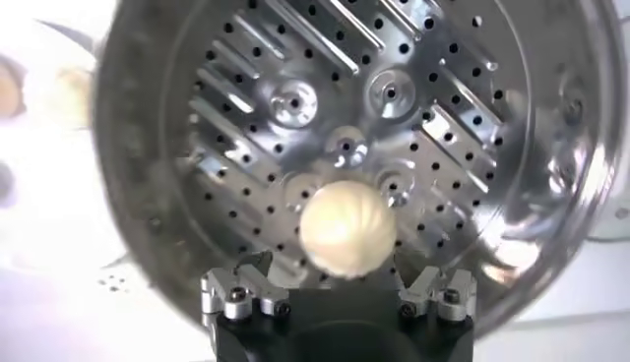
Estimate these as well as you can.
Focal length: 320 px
Query: distance from camera to the surface at (127, 323) (m)?
Result: 0.488
Query: Say which is more distant from the camera: the surface at (66, 88) or the surface at (314, 20).
Result: surface at (66, 88)
Query: Need the farther of the surface at (413, 95) and the surface at (46, 344) from the camera.
Result: surface at (46, 344)
Query: What is the true 3D distance from the surface at (46, 344) to the surface at (314, 20) (m)?
Result: 0.624
Query: Estimate how far from the lens the surface at (61, 326) is. Measure in m.
Result: 0.490
